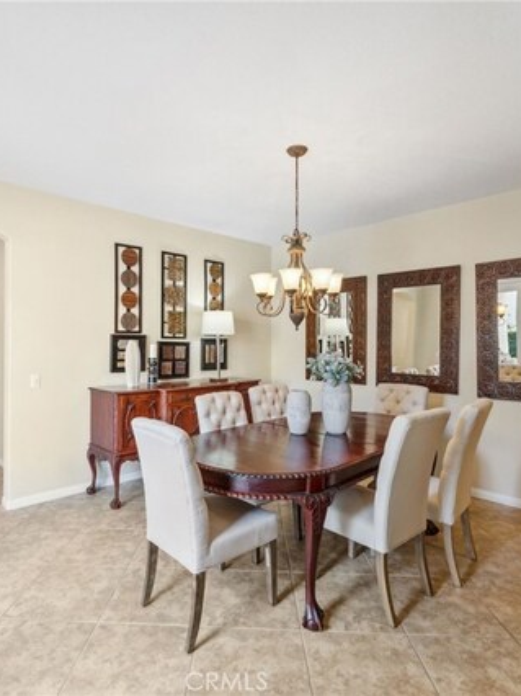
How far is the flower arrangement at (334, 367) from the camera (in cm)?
274.8
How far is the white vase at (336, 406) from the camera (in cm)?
275.6
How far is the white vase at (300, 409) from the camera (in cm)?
271.5
